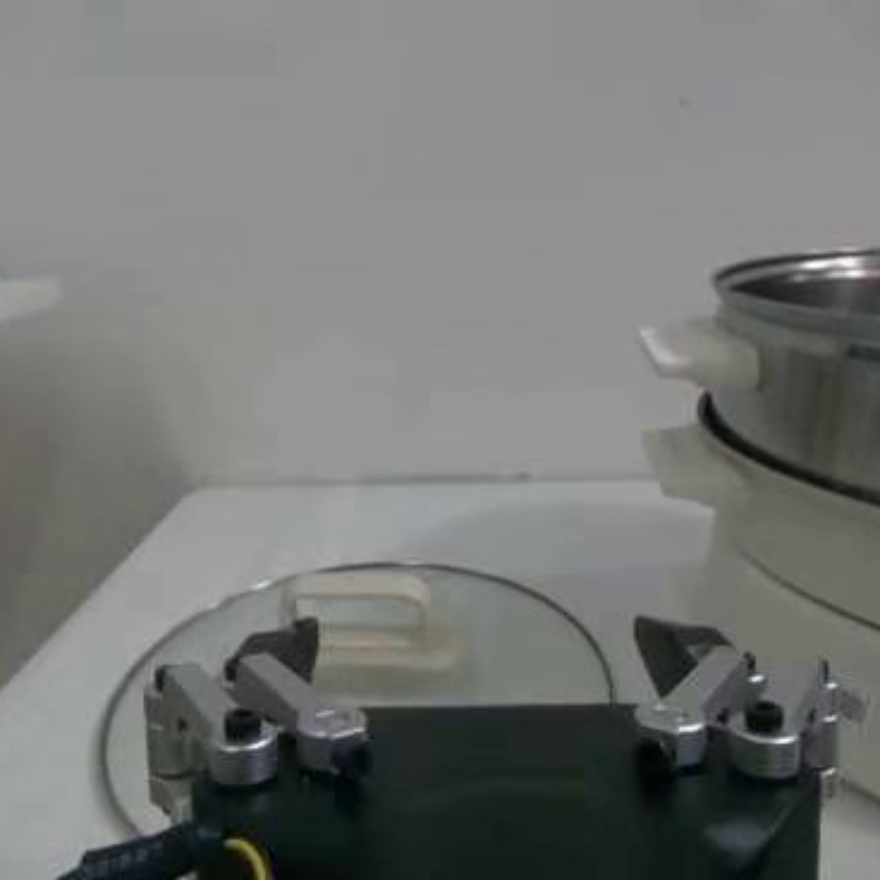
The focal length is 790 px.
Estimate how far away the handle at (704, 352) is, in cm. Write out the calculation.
Real size ≈ 4.9 cm
Edges: (646, 352), (756, 352)
Size in the image = 756 − 646 = 110 px
Depth = focal length × real size / size in the image = 790 × 4.9 / 110 = 35.2 cm
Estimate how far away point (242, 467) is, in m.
0.745
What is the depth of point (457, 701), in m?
0.438
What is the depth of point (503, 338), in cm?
69.4
